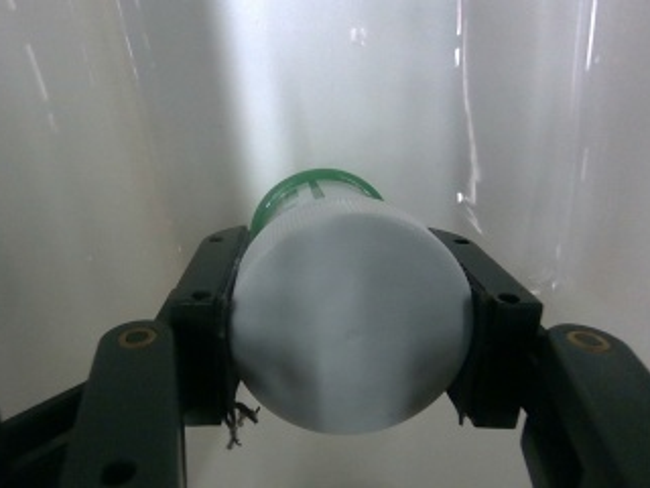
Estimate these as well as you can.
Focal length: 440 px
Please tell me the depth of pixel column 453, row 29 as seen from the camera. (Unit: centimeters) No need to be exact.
approx. 15 cm
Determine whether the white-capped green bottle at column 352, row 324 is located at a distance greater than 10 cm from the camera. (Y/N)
N
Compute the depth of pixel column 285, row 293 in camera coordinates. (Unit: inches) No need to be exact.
approx. 3 in
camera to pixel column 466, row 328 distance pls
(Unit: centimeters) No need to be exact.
approx. 8 cm
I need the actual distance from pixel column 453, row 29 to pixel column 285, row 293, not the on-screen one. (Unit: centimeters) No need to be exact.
approx. 12 cm
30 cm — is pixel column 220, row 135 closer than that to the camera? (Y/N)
Y
